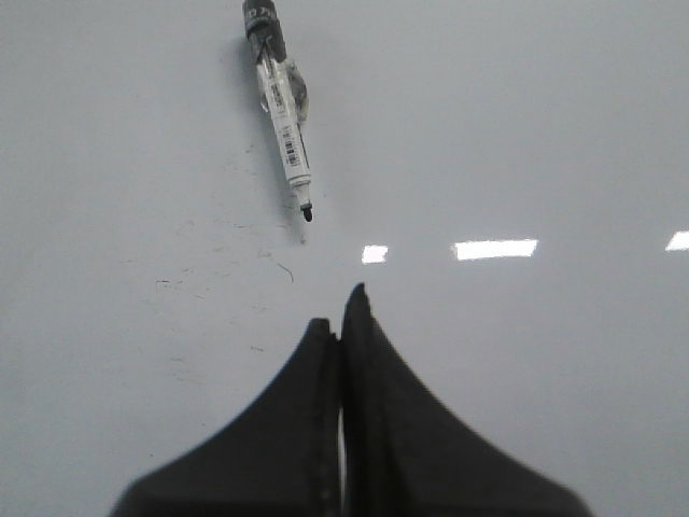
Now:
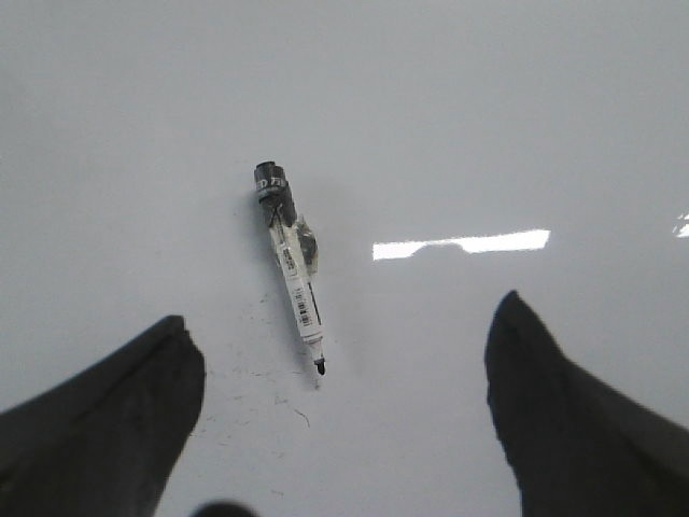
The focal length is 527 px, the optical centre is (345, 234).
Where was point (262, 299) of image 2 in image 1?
[247, 149]
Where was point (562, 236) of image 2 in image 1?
[566, 94]
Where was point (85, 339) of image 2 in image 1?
[55, 183]
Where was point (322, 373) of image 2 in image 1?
[309, 219]
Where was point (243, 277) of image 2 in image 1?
[228, 125]
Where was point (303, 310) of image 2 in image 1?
[290, 150]
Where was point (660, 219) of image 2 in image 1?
[667, 80]
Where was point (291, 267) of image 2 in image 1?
[279, 104]
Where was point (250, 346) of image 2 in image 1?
[232, 197]
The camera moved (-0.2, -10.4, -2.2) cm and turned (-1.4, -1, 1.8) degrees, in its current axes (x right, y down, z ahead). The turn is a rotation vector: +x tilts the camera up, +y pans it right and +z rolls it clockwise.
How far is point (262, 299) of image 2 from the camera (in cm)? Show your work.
Match in image 1: (247, 149)
Lens distortion: small
With the camera's turn undone = (247, 149) rotated by (1.4, 1, -1.8) degrees = (253, 139)
Disparity in y = 139 - 299 = -160 px
Pixels from centre = 139 - 234 = -95 px
Depth = (focal length * move down - pixels from centre * move ahead) / disparity = (527 * (-10.4) - (-95) * (-2.2)) / (-160) = (-5480.8 - 209) / (-160) = -5689.8 / (-160) = 35.6 cm
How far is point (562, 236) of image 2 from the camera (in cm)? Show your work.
Match in image 1: (566, 94)
Lens distortion: small
With the camera's turn undone = (566, 94) rotated by (1.4, 1, -1.8) degrees = (574, 72)
Disparity in y = 72 - 236 = -164 px
Pixels from centre = 72 - 234 = -162 px
Depth = (focal length * move down - pixels from centre * move ahead) / disparity = (527 * (-10.4) - (-162) * (-2.2)) / (-164) = (-5480.8 - 356.4) / (-164) = -5837.2 / (-164) = 35.6 cm
